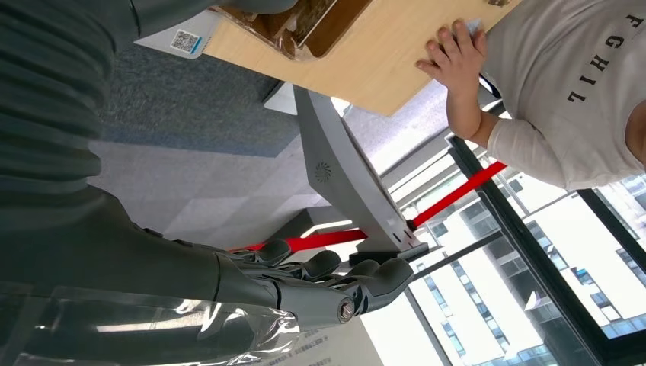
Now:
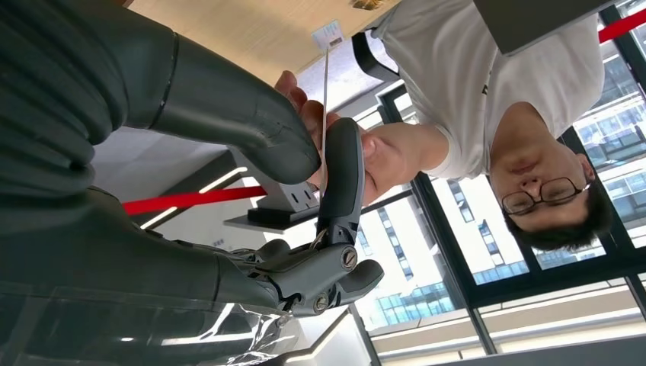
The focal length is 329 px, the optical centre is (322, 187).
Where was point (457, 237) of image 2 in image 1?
[566, 281]
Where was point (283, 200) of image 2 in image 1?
[385, 241]
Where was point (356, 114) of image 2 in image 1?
[426, 161]
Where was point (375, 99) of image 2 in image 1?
[444, 142]
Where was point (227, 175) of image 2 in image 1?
[305, 234]
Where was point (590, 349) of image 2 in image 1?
out of view
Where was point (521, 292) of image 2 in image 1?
out of view
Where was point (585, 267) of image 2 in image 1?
out of view
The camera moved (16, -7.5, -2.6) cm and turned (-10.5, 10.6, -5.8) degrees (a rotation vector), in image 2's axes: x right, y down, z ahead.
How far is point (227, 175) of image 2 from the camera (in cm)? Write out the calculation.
In image 1: (305, 234)
Lens distortion: small
Corrected for the turn = (305, 234) rotated by (10.5, -10.6, 5.8) degrees = (241, 169)
Parallax in x = 241 − 227 = 14 px
Pixels from centre = 241 − 322 = -81 px
Depth = (focal length × move right − pixels from centre × move ahead) / parallax = (329 × 16 − (-81) × (-2.6)) / 14 = (5264 − 210.6) / 14 = 5053.4 / 14 = 361.0 cm
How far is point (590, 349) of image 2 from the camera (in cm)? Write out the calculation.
In image 1: out of view, so can't triangulate
Depth ≈ 280.0 cm
